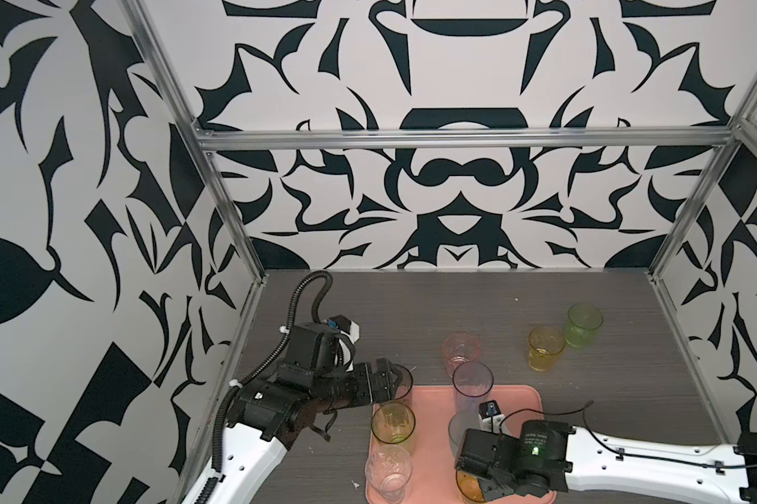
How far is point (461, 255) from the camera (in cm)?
124.9
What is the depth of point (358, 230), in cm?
118.7
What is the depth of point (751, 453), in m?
0.437
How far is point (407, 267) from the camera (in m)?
1.283
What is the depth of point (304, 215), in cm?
113.8
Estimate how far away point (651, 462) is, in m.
0.464
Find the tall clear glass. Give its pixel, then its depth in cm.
(389, 474), 84.8 cm
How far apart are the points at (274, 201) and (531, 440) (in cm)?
92.1
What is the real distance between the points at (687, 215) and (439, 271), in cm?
69.0
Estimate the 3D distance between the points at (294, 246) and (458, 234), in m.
0.469
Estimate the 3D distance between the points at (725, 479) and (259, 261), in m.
1.212
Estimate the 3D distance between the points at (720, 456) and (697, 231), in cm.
85.5
